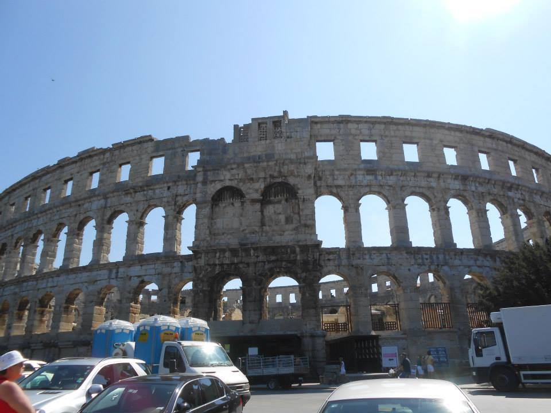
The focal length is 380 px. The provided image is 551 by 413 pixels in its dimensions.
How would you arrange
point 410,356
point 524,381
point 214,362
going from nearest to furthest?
1. point 214,362
2. point 524,381
3. point 410,356

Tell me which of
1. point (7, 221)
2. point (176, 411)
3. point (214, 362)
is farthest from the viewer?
point (7, 221)

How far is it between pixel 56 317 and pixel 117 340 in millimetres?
12604

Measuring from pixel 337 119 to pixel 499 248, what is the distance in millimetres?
19950

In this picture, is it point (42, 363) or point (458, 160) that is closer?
point (42, 363)

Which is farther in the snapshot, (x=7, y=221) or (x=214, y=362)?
(x=7, y=221)

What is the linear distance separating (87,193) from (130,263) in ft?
23.7

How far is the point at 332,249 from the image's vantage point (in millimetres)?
20719

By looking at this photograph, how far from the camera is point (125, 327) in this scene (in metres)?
14.4

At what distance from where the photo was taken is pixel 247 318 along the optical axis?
18.7 meters

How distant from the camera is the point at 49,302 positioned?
1013 inches

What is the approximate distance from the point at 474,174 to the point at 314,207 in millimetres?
11179

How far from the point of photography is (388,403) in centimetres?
311

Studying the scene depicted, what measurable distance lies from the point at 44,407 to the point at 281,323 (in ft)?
44.3

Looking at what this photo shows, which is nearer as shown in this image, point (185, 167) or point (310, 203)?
point (310, 203)

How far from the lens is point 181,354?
10.1 meters

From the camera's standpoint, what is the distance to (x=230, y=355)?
656 inches

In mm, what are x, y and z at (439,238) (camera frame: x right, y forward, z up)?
(9490, 22250, -1845)

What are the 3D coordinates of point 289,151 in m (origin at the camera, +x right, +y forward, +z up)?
(0.79, 21.69, 3.13)

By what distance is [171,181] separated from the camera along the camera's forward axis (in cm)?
2391

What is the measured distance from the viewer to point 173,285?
21.4m

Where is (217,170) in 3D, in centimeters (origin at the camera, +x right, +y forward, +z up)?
(-329, 2170, 206)

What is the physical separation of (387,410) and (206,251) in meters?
17.3
